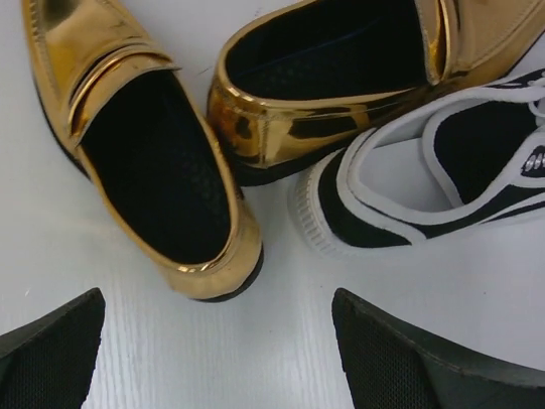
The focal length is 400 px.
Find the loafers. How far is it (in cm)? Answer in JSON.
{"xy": [157, 171], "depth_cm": 21.1}
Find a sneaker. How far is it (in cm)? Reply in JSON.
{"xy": [405, 191], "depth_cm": 25.0}
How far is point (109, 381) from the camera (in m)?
0.283
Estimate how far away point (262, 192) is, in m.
0.292
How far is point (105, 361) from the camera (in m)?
0.285
